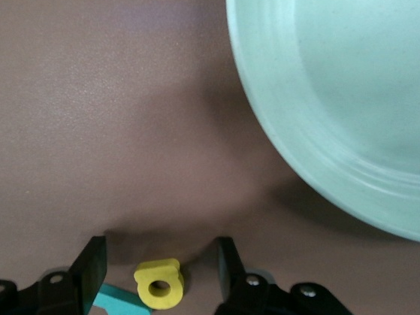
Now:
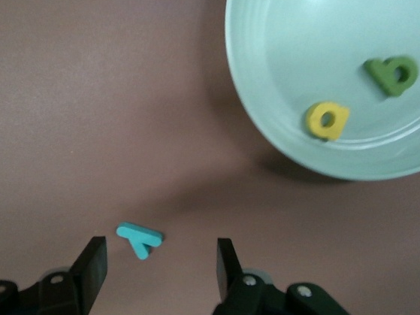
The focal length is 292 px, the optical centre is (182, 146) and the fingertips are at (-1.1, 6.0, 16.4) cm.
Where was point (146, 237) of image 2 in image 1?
[130, 308]
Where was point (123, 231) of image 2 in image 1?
[99, 298]
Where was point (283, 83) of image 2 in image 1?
[321, 81]
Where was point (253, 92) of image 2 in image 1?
[271, 89]
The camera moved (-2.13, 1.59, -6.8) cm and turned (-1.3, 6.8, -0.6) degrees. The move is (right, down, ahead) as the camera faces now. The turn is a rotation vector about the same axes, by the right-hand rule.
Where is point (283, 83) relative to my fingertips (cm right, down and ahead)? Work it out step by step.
Match in image 1: (321, 81)
Lens distortion: small
Corrected for the turn = (321, 81) rotated by (1.3, -6.8, 0.6) degrees = (282, 78)
Parallax in y = 78 - 83 = -5 px, too small to triangulate
Estimated depth: about 19.9 cm
Right of the camera = (x - centre x) * depth / focal length = (283 - 182) * 19.9 / 292 = 6.9 cm
Down from the camera = (y - centre y) * depth / focal length = (83 - 146) * 19.9 / 292 = -4.3 cm
Offset = (right, down, depth) - fingertips = (6.9, -4.3, 19.9) - (-1.1, 6.0, 16.4) = (8.0, -10.3, 3.5) cm
Between the fingers? no
